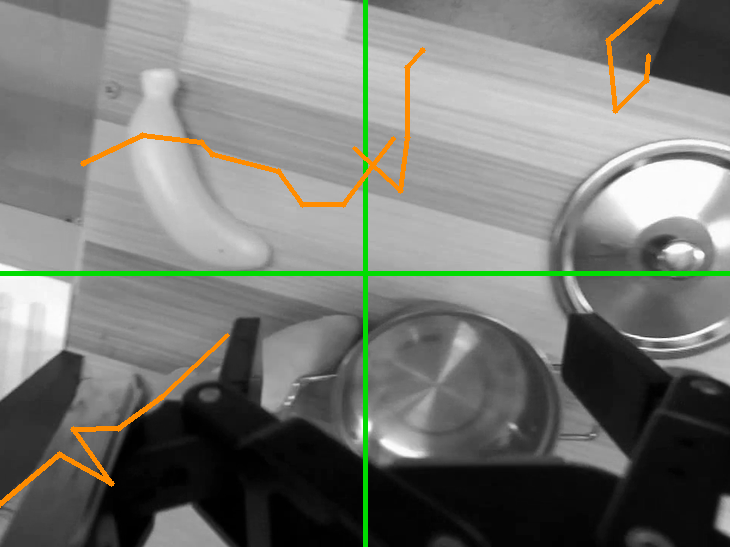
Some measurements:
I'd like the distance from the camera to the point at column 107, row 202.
About 26.7 centimeters.
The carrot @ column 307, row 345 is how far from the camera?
About 25.7 centimeters.
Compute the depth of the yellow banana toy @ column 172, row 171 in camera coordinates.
I'd estimate 23.6 centimeters.
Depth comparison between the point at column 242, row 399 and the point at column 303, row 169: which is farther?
I think the point at column 303, row 169.
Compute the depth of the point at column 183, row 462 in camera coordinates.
About 11.0 centimeters from the camera.
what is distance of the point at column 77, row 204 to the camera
Depth: 36.9 centimeters.
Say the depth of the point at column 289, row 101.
25.1 centimeters, roughly.
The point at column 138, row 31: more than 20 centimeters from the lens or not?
yes
